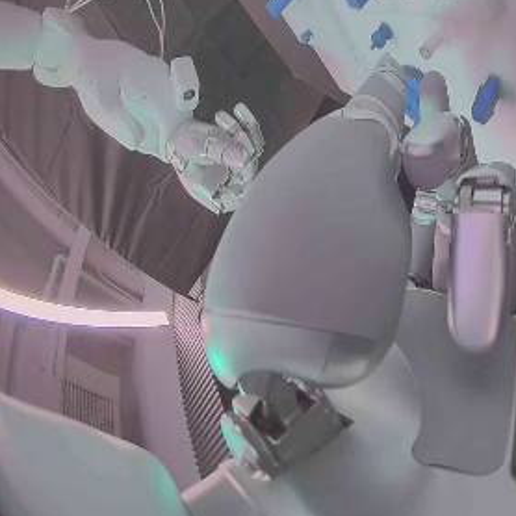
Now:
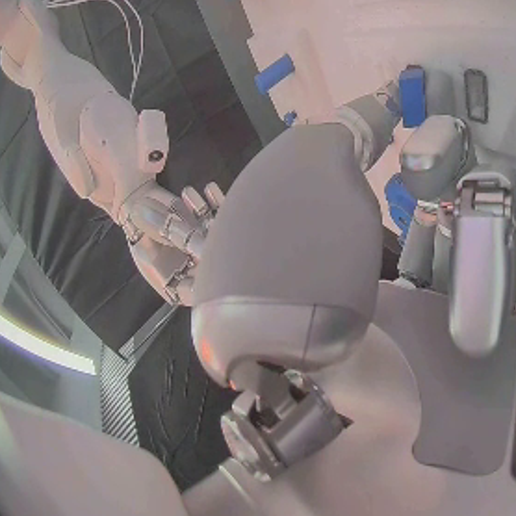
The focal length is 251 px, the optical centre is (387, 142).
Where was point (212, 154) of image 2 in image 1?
[247, 94]
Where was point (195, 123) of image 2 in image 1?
[227, 69]
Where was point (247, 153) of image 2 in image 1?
[280, 85]
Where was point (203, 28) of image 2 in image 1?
out of view
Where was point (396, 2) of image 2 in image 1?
out of view
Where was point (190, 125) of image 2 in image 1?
[222, 72]
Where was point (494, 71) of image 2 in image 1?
out of view
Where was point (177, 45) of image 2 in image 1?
[197, 3]
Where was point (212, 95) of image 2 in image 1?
[239, 39]
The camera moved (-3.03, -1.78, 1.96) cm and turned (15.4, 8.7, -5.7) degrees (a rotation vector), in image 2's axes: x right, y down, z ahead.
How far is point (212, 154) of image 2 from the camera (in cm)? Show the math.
Same point in image 1: (247, 94)
Lens distortion: too large to triangulate
Estimated depth ≈ 93.3 cm
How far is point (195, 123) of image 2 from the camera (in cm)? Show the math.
Same point in image 1: (227, 69)
Lens distortion: too large to triangulate
Estimated depth ≈ 86.0 cm
